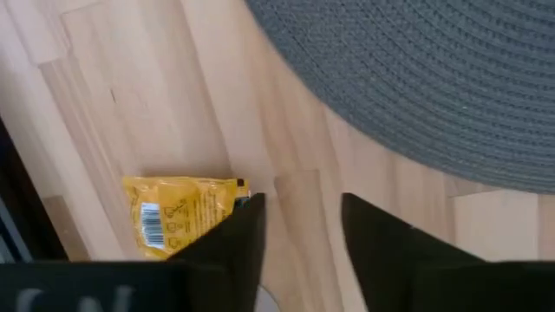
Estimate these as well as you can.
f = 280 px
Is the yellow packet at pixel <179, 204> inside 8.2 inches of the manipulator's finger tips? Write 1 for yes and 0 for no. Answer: 1
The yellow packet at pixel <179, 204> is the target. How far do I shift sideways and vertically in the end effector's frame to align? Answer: 2.7 inches to the left, then 1.0 inches down
